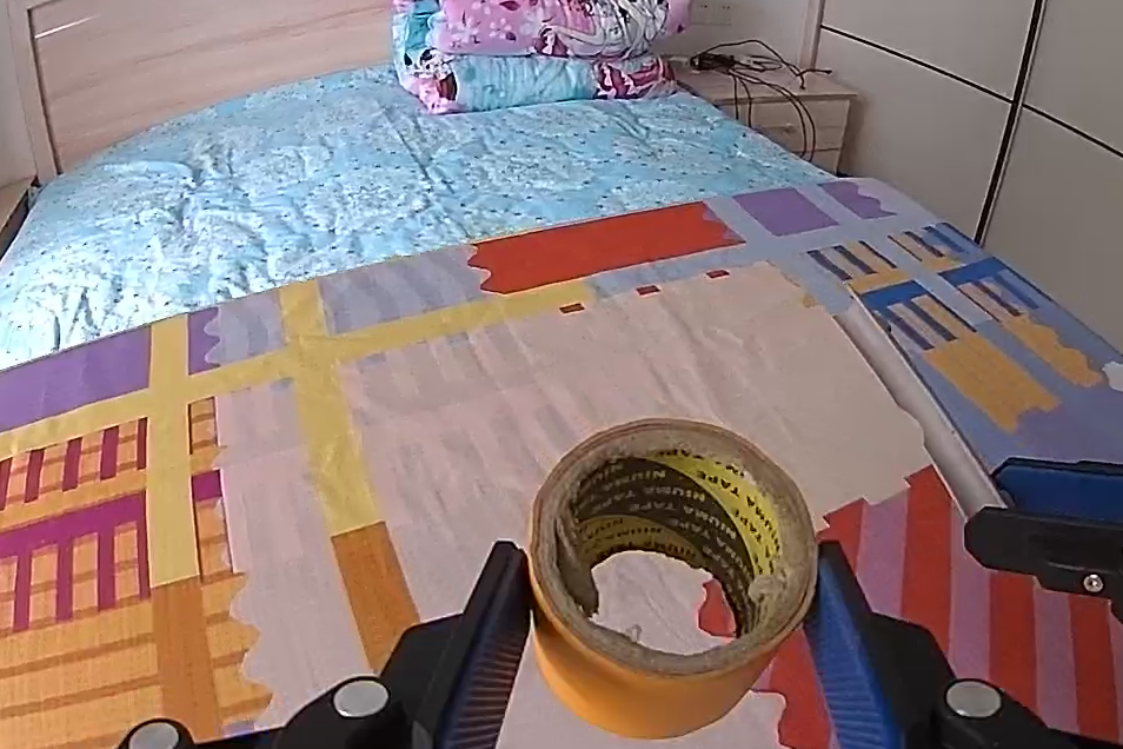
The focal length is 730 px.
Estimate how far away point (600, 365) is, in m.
0.383
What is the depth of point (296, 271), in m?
0.912
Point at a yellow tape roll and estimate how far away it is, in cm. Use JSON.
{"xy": [689, 492], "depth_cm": 12.8}
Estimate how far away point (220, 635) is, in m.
0.234
